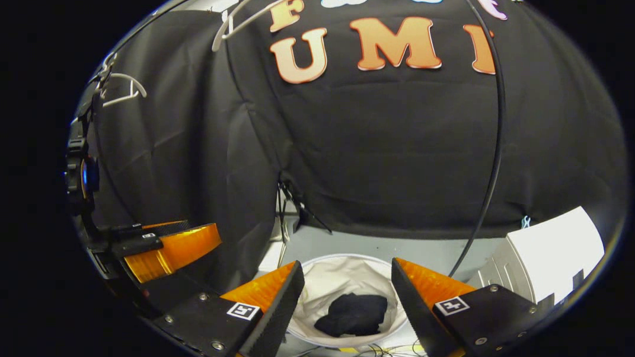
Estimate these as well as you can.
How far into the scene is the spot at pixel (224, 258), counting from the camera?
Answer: 0.989 metres
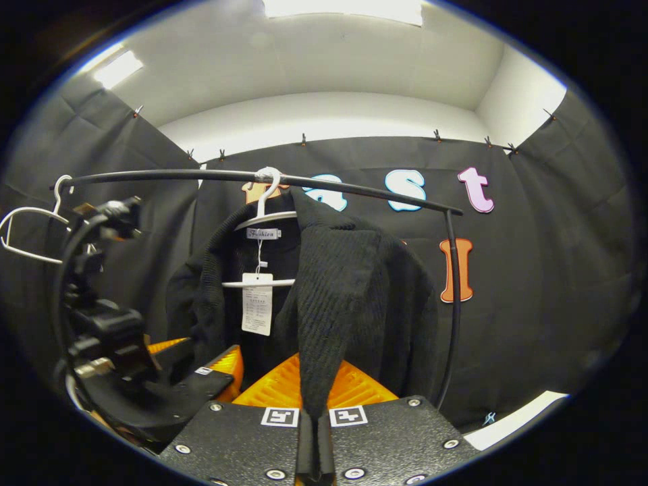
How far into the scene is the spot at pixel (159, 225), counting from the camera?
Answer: 0.903 metres
